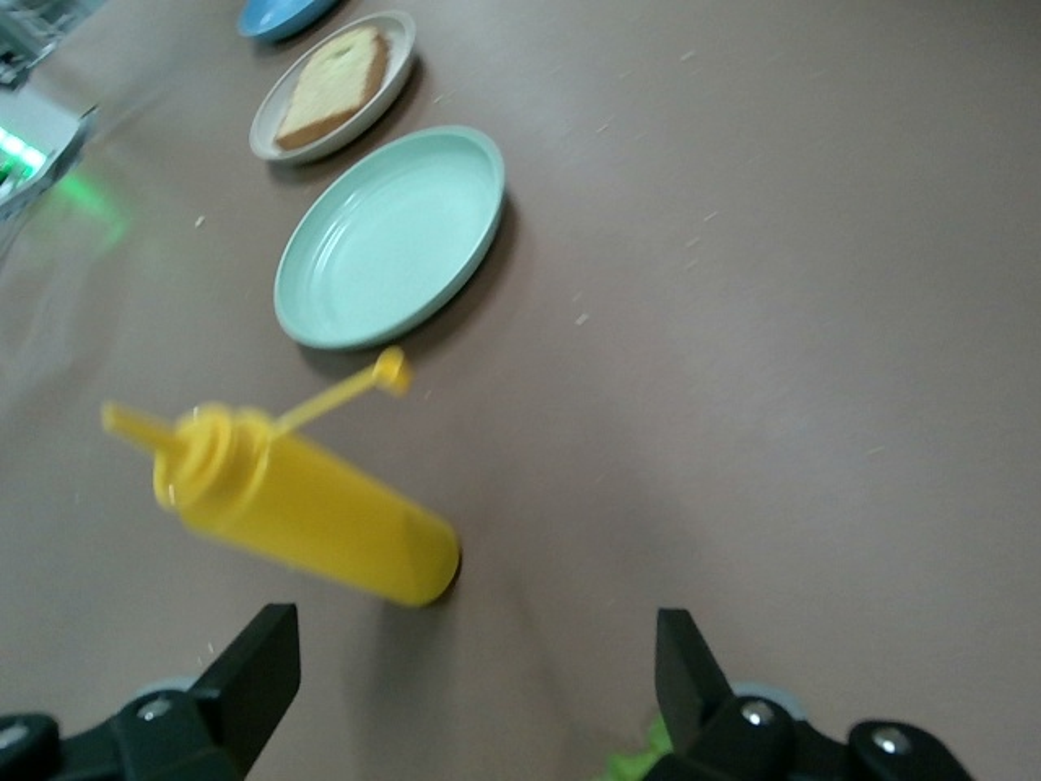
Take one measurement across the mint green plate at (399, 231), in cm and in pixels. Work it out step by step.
Actual span ≈ 19.9 cm
Opposite edges: (294, 338), (492, 140)
Span in the image = √((492 - 294)² + (338 - 140)²) = 280 px
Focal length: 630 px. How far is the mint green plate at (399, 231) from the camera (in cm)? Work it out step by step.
Distance from the camera = focal length · actual span / span in the image = 630 · 19.9 / 280 = 44.8 cm
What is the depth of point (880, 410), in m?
0.272
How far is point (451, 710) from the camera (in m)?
0.293
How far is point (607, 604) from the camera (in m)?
0.284
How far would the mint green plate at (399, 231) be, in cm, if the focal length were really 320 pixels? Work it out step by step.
Distance from the camera = focal length · actual span / span in the image = 320 · 19.9 / 280 = 22.7 cm
